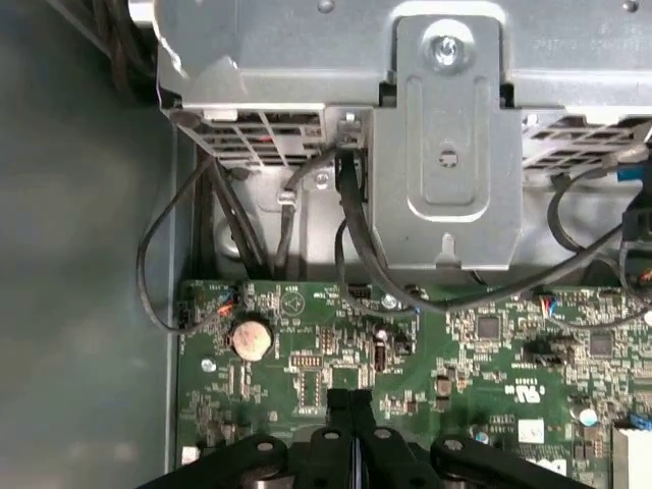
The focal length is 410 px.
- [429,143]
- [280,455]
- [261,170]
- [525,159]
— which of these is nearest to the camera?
[280,455]

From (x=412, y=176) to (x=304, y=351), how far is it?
118 millimetres

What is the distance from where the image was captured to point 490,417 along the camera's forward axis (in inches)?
8.17

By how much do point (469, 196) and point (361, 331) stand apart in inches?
4.12

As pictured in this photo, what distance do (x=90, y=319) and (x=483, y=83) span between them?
0.155 metres

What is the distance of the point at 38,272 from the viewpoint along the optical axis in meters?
0.113

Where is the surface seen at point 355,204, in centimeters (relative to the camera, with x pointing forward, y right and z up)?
(14.4, 1.1, 1.6)

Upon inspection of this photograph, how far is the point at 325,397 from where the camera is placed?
21.0cm

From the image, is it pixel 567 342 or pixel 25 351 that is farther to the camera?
pixel 567 342

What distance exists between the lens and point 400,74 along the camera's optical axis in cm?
13.2

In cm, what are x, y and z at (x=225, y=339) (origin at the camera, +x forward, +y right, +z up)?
(21.0, -5.1, -4.7)

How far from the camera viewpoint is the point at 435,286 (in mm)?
211

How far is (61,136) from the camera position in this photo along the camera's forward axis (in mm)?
123

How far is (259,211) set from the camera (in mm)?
231

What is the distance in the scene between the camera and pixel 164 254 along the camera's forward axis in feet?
0.654

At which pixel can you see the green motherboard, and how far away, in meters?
(488, 345), 0.209 meters

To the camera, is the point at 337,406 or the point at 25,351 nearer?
the point at 25,351

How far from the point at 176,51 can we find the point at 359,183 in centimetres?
7.7
